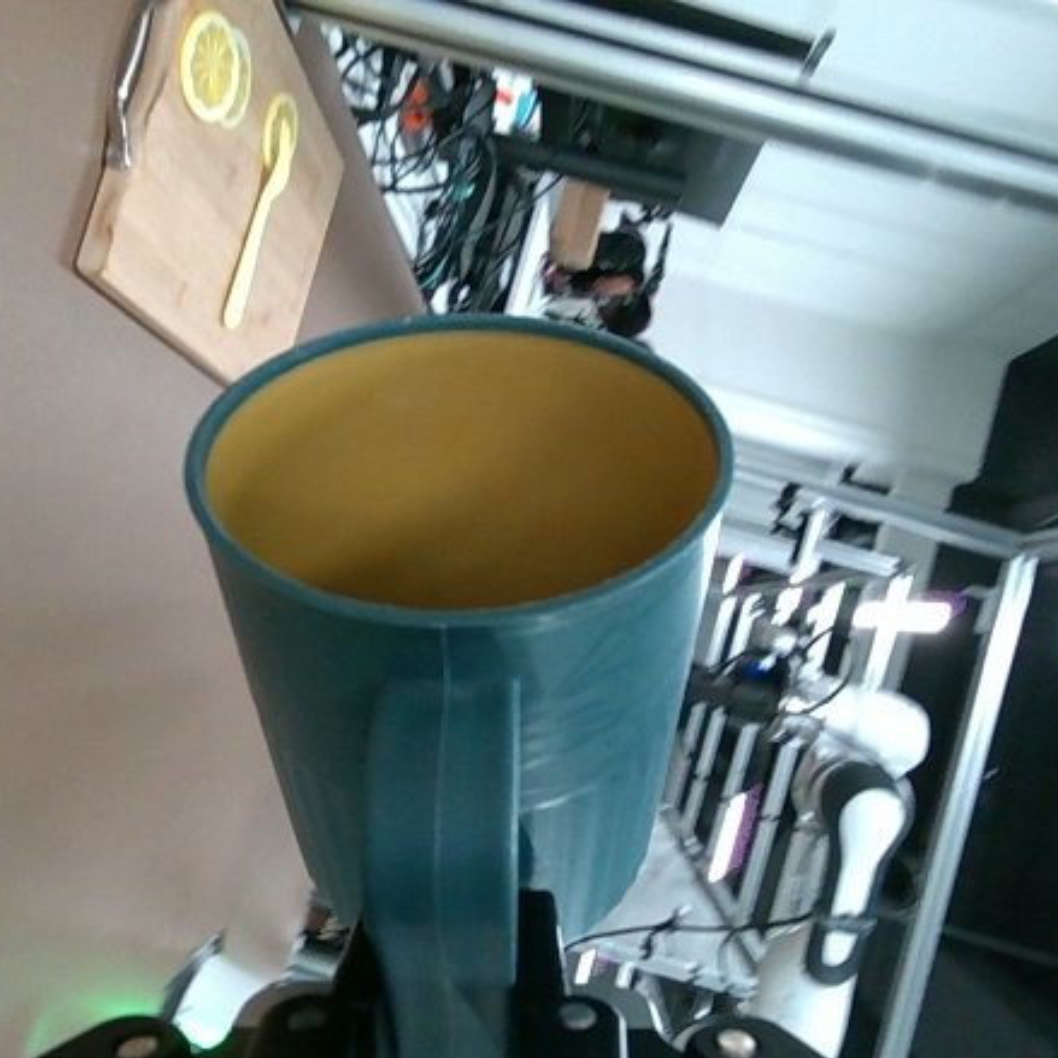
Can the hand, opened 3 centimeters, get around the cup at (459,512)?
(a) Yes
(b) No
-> (b)
